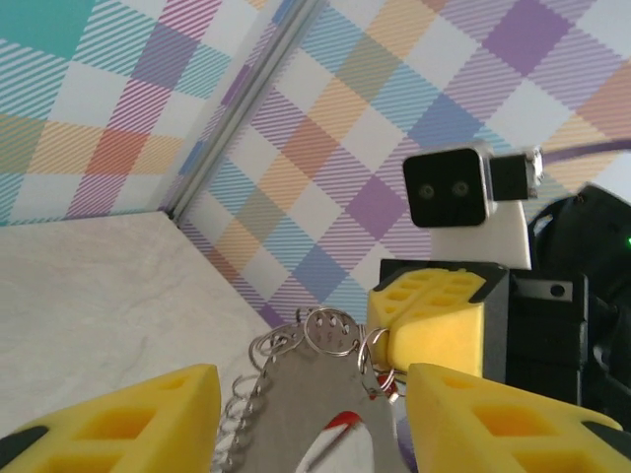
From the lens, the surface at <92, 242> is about 622 mm away.
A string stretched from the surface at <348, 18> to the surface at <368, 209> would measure 344 mm.
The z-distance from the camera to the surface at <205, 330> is 632 mm.
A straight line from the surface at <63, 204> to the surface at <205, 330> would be 308 mm long.
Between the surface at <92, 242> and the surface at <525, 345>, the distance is 634 mm.
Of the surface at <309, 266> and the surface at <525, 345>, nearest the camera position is the surface at <525, 345>.
